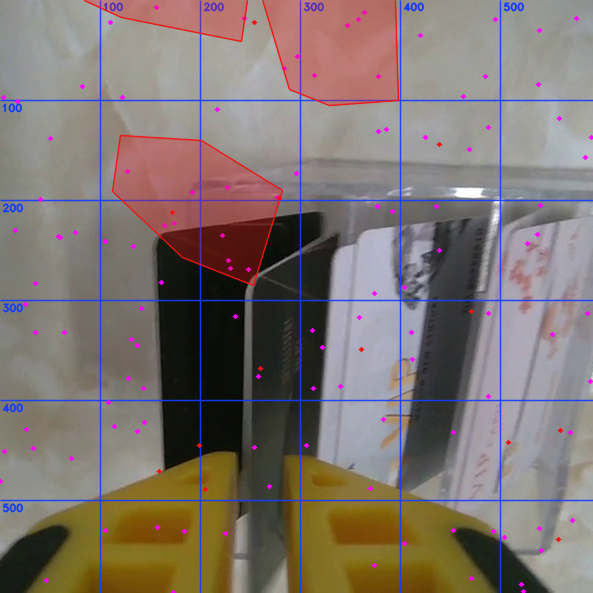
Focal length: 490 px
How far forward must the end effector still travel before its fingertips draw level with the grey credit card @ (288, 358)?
To be level with the grey credit card @ (288, 358), the gripper must still advance 0.011 m.
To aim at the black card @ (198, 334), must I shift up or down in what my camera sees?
For the fingers to point right at the black card @ (198, 334), the wrist-cam view says move up.
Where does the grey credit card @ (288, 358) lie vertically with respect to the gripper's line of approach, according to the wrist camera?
The gripper's vertical error to the grey credit card @ (288, 358), expressed in its own frame, is 0.020 m up.
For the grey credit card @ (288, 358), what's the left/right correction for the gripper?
The TCP must translate sideways to align with the grey credit card @ (288, 358), by 0.005 m to the right.
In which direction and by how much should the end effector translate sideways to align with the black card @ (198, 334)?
The off-center distance of the black card @ (198, 334) from the gripper centerline is 0.013 m to the left.
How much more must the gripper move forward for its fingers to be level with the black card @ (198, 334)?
The gripper's remaining advance to be level with the black card @ (198, 334) is 0.018 m.
